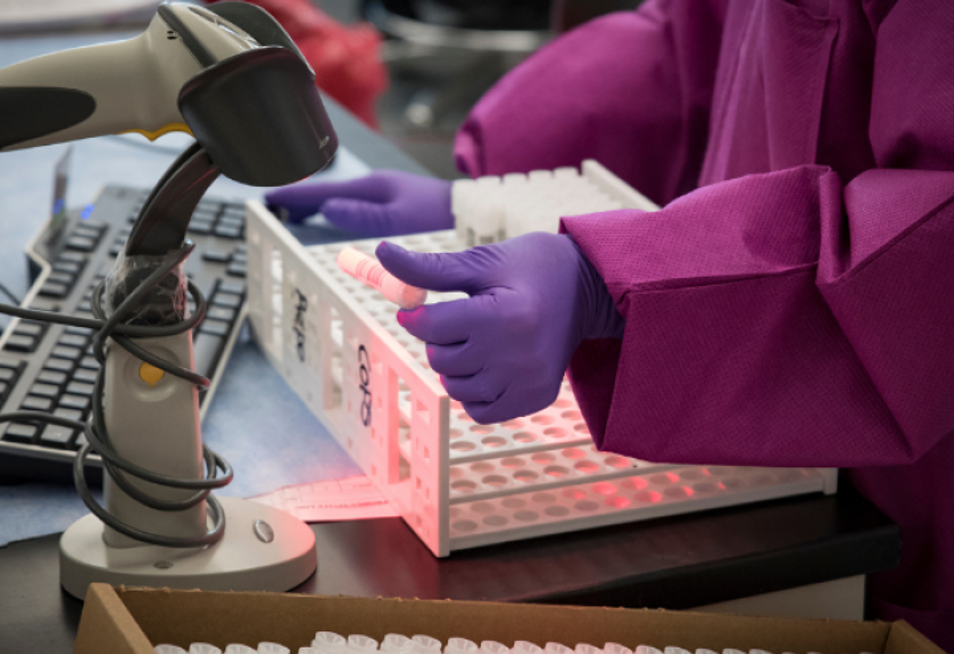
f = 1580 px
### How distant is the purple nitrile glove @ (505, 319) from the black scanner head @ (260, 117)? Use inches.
7.1

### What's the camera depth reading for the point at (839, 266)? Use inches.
33.2

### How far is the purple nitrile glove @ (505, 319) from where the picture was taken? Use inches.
32.5

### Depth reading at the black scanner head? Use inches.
28.3

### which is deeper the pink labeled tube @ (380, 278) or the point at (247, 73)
pink labeled tube @ (380, 278)

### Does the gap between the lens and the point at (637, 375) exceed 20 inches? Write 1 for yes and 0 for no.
1

